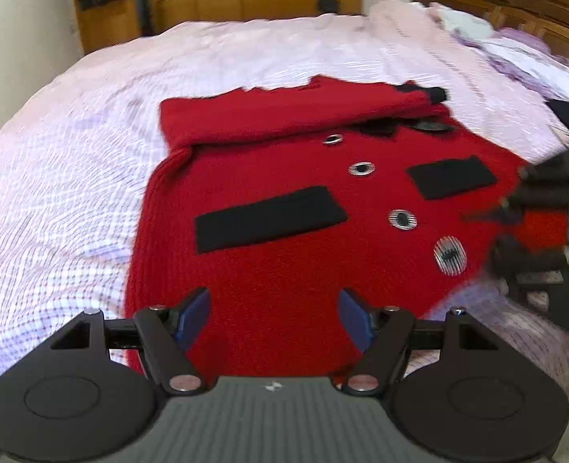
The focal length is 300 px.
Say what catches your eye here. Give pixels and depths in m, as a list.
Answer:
- small red knitted cardigan (275, 260): 0.216 m
- bed (54, 180): 0.304 m

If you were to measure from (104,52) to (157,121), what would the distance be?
1.11 meters

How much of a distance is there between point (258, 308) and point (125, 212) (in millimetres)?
164

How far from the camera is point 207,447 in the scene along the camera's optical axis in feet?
0.14

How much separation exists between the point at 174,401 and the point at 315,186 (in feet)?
0.79

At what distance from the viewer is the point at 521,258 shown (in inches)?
5.93

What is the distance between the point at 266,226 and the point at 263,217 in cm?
1.1

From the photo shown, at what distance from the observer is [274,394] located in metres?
0.06

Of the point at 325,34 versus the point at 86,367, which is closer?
the point at 86,367

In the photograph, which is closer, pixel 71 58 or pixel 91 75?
pixel 91 75

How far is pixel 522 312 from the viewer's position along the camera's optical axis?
0.17 meters

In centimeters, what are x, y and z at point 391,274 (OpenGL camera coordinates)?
(7.7, -3.1, -20.4)

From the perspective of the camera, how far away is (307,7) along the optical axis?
213.4cm

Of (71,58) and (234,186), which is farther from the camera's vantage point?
(71,58)

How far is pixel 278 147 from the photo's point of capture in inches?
12.82

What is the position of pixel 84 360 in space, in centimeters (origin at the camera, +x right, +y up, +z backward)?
(-5.1, -3.3, -5.8)

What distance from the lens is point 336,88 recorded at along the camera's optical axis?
45.4 centimetres

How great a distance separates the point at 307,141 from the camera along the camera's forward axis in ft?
1.10
